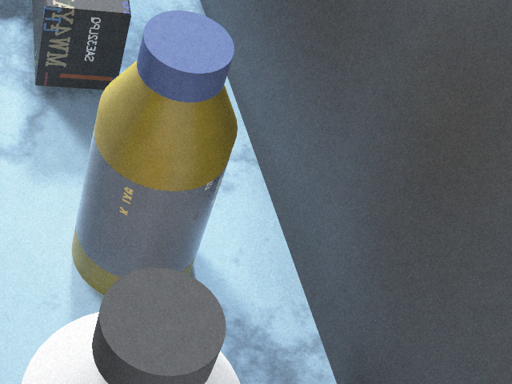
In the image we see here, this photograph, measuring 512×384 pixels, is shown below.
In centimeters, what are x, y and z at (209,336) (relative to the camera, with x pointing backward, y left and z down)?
(-24.3, 1.1, 3.4)

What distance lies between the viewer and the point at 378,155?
362mm

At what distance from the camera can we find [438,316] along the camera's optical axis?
0.330m

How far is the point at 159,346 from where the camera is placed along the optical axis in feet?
0.782

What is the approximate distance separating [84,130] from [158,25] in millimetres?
129

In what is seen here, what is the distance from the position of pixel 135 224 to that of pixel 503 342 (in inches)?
5.42

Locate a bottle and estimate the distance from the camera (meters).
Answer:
[157, 153], 0.344 meters

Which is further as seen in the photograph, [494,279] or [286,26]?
[286,26]

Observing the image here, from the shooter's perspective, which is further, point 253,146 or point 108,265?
point 253,146

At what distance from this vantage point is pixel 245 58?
0.479m

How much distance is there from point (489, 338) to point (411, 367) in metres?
0.049

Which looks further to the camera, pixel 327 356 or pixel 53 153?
pixel 53 153

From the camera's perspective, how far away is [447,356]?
32.6cm

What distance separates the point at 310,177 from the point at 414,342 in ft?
0.318

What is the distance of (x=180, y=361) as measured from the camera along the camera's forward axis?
0.778 ft

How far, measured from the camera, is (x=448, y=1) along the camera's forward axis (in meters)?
0.315

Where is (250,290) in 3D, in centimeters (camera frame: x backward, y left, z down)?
(-42.3, 0.2, 4.0)

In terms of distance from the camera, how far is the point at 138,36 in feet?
1.660
